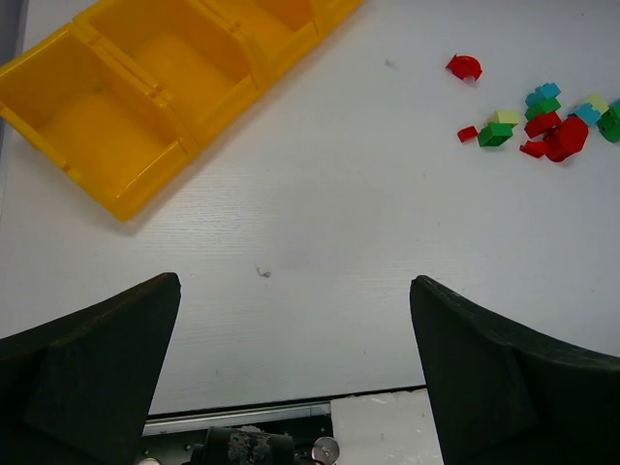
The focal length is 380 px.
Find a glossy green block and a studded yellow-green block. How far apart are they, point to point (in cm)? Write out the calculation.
Glossy green block: pixel (496, 133), depth ≈ 50.6 cm
Studded yellow-green block: pixel (505, 116), depth ≈ 51.6 cm
Difference in the image plane ≈ 3.1 cm
Depth difference = 51.6 - 50.6 = 1.0 cm
Straight-line distance = √(difference in the image plane² + depth difference²) = √(3.1² + 1.0²) = 3.3 cm
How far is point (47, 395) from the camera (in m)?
0.075
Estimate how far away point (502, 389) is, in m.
0.078
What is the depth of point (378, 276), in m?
0.461
